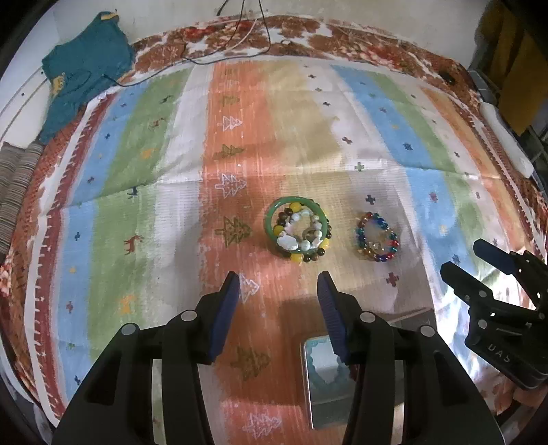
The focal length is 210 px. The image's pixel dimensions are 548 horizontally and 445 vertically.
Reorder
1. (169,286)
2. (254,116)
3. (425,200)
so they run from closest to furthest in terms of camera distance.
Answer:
(169,286), (425,200), (254,116)

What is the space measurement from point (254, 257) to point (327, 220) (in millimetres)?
101

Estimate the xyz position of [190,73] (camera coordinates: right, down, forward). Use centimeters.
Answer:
(-21.8, -38.3, 39.2)

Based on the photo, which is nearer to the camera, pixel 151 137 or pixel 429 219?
pixel 429 219

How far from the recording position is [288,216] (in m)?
0.262

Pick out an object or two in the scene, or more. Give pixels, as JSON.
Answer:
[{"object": "green bangle", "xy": [268, 221]}, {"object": "floral bedspread", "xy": [360, 38]}, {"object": "multicoloured bead bracelet", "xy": [377, 237]}, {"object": "teal garment", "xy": [82, 75]}]

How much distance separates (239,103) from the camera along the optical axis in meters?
0.343

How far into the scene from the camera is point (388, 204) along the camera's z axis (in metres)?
0.277

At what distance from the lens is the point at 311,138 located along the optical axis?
12.45 inches

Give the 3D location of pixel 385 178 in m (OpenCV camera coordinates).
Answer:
(0.168, -0.074, 0.293)

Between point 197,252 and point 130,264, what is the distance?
9.7 cm

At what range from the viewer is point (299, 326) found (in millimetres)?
211

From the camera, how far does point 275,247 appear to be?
0.245m

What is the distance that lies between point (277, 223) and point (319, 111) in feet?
0.798

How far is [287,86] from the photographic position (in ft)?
1.243

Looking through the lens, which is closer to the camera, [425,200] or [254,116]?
[425,200]

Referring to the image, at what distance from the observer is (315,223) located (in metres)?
0.256

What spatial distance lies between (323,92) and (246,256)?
14.87 inches
